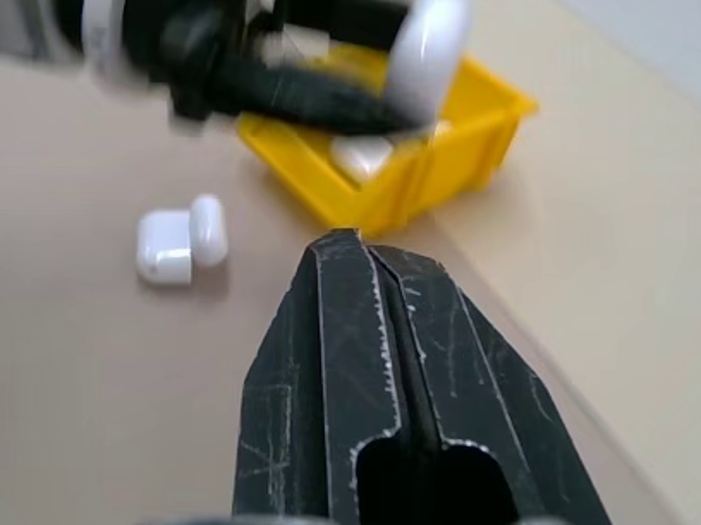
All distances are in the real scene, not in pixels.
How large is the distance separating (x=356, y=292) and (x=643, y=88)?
713 mm

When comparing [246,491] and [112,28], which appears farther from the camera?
[112,28]

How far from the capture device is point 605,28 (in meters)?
0.769

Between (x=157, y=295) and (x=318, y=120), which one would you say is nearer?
(x=318, y=120)

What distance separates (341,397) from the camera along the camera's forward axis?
63 millimetres

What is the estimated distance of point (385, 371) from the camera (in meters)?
0.065

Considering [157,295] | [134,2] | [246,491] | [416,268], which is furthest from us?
[157,295]

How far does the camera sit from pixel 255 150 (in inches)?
17.55

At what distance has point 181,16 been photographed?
220mm

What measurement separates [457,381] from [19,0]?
24.3 centimetres

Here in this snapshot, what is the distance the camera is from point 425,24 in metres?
0.221

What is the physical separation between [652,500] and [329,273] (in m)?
0.350

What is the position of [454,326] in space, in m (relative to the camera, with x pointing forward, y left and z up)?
(0.072, -0.011, -0.007)

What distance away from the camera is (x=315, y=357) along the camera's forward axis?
68 mm

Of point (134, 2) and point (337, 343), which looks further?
point (134, 2)

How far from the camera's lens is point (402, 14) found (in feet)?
0.890

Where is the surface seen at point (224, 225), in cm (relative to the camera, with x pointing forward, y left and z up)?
(39.3, 7.4, 2.2)

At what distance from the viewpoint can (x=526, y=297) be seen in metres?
0.445

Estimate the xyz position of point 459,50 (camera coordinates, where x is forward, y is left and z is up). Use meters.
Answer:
(0.228, -0.037, 0.072)

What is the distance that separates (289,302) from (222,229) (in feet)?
1.059

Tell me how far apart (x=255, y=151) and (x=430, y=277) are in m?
0.383

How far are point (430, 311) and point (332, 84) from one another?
0.555 ft

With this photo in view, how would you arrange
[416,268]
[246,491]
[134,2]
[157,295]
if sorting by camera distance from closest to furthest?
[246,491], [416,268], [134,2], [157,295]
